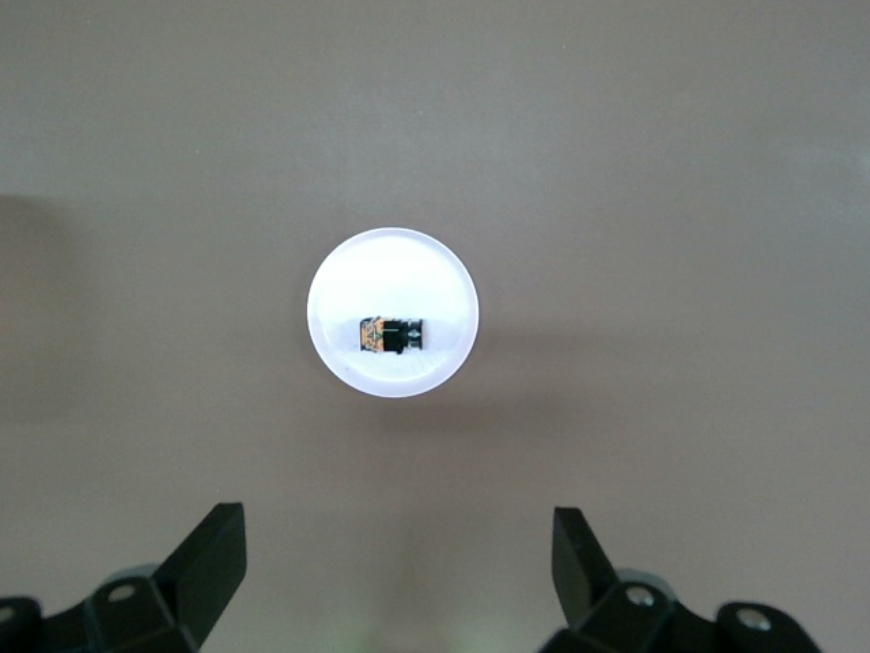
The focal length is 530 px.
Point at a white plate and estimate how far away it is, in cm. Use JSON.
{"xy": [397, 272], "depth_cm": 57.9}
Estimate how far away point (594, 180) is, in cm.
56.2
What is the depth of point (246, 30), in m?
0.542
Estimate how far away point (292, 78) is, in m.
0.549
